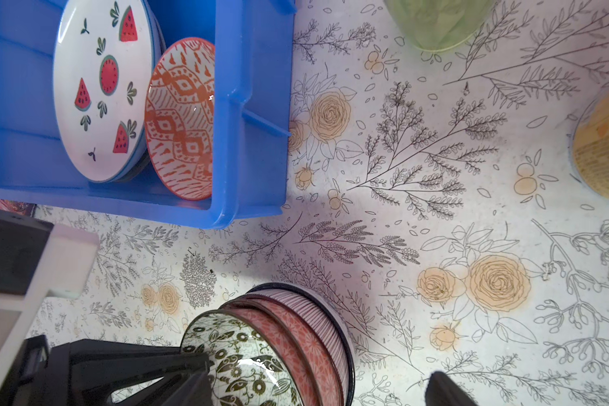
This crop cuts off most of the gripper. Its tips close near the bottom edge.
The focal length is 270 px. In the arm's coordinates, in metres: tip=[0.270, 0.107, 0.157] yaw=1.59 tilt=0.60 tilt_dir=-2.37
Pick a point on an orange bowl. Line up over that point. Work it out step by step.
Orange bowl: at (181, 121)
Spot straight below the gripper: (390, 292)
Gap right in the image ≈ -0.191 m
Gap up in the image ≈ 0.148 m
Image right, in the arm's axes = (cos(yaw), sin(yaw)) = (cos(1.59), sin(1.59)) = (-0.019, 1.000)
Image up, in the arm's axes = (-sin(yaw), cos(yaw)) = (-1.000, -0.019)
Move = gap right × image right + gap up × image up = -0.191 × (-0.019, 1.000) + 0.148 × (-1.000, -0.019) = (-0.144, -0.194) m
Goal = tip + move = (0.270, 0.107) + (-0.144, -0.194) = (0.126, -0.087) m
Distance to move = √((-0.144)² + (-0.194)²) = 0.242 m
Lined up before moving (within 0.02 m)? 0.242 ≥ 0.02, so no
